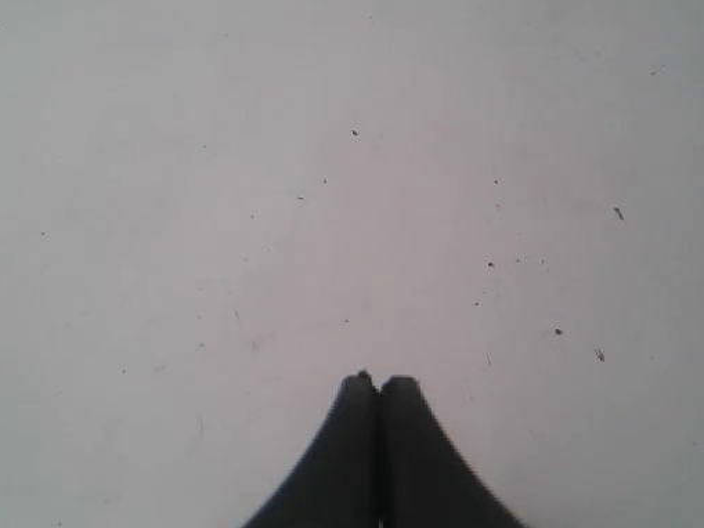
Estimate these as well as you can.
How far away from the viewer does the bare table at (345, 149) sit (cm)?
Around 36.8 cm
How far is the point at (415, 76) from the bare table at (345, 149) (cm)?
Around 7.7 cm
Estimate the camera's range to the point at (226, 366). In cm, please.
Around 28.0 cm
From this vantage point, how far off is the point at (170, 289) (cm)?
Around 31.1 cm
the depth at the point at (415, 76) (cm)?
Around 40.7 cm
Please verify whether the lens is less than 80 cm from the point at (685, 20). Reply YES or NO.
YES
